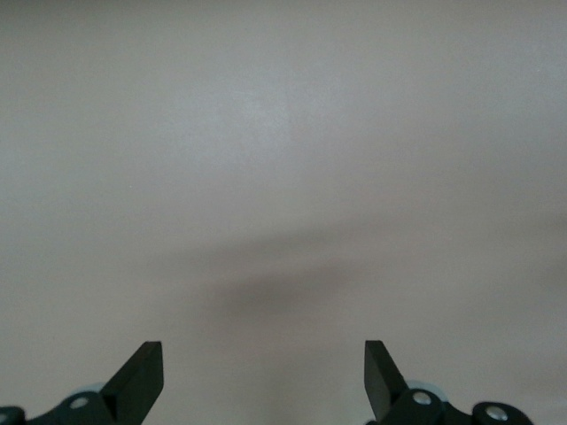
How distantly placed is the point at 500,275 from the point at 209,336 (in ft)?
1.702

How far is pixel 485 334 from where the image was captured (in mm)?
615

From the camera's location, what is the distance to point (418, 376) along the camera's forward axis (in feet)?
2.036

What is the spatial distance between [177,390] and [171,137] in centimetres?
43.4

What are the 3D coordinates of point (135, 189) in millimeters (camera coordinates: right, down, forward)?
(-240, -42, 546)

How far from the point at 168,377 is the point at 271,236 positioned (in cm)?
30.8

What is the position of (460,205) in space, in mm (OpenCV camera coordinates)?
(294, -18, 577)

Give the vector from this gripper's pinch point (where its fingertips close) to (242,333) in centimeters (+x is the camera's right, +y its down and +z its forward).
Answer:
(-6.5, 13.9, 42.6)

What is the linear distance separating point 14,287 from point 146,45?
0.445m

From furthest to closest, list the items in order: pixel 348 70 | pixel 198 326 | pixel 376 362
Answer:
pixel 198 326, pixel 348 70, pixel 376 362

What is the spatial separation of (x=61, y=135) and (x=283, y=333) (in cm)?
48.0

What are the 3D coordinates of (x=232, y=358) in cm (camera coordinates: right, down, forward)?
(-9.4, 24.7, 59.7)

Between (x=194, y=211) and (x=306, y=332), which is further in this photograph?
(x=306, y=332)

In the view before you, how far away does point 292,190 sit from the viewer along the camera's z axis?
1.835ft

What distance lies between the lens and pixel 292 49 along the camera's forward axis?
527 millimetres

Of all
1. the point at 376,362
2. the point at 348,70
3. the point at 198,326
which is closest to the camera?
the point at 376,362

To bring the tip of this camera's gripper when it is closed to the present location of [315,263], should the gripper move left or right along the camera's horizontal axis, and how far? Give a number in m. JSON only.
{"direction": "right", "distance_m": 0.060}

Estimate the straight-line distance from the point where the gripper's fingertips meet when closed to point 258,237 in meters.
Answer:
0.406

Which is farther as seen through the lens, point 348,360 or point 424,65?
point 348,360

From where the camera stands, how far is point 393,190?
1.863ft

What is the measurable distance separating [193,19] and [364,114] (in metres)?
0.299

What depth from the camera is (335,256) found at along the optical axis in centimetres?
57.9

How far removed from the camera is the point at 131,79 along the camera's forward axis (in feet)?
1.710

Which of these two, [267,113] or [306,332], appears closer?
[267,113]

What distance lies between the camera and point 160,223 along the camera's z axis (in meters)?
0.556

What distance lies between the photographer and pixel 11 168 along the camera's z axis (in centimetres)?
53.1

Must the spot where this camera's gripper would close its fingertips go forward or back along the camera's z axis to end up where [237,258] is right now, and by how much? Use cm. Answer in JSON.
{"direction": "forward", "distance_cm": 40.7}
